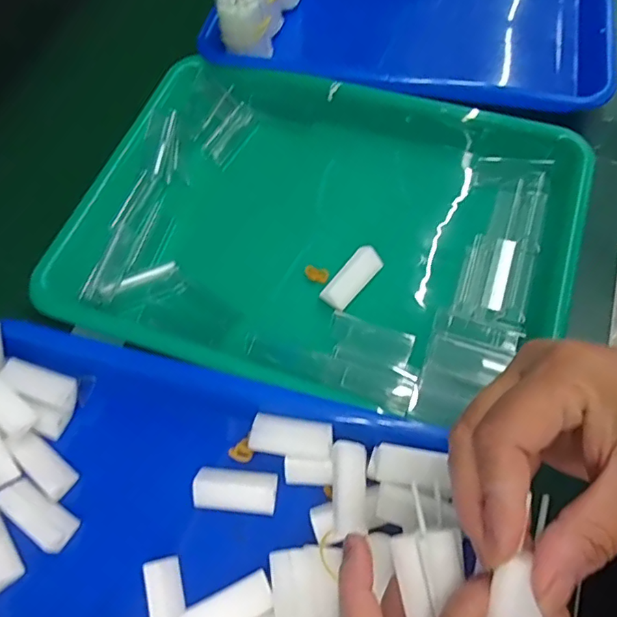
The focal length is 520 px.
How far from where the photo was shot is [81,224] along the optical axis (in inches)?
14.43

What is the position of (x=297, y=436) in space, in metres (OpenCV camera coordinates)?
(-0.006, 0.071, 0.289)

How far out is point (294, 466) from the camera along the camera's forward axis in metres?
0.289

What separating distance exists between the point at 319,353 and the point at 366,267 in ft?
0.224

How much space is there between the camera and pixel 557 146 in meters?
0.372

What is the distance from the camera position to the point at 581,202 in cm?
35.6

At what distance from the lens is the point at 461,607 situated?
17.3 centimetres

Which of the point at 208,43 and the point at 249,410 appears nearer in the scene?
the point at 249,410

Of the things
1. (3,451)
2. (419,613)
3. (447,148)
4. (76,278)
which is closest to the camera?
(419,613)

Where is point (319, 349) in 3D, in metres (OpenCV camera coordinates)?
(0.007, 0.026, 0.333)

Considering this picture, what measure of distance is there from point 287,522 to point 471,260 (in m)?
0.209

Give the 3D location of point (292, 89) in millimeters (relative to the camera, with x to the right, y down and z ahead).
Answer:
(-13, -173, 409)

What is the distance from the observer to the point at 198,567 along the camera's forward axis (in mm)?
284

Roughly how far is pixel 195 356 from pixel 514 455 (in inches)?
7.74

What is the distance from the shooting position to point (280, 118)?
0.419 m

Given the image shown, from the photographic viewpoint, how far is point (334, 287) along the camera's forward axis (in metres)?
0.345

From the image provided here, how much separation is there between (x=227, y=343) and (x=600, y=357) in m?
0.213

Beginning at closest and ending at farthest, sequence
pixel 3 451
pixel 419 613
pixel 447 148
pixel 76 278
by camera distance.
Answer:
pixel 419 613
pixel 3 451
pixel 76 278
pixel 447 148

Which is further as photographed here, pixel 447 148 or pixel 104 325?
pixel 447 148

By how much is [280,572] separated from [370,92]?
1.104ft

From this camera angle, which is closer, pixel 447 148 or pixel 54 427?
pixel 54 427

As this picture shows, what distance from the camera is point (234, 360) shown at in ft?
1.037

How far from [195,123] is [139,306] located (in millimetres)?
162
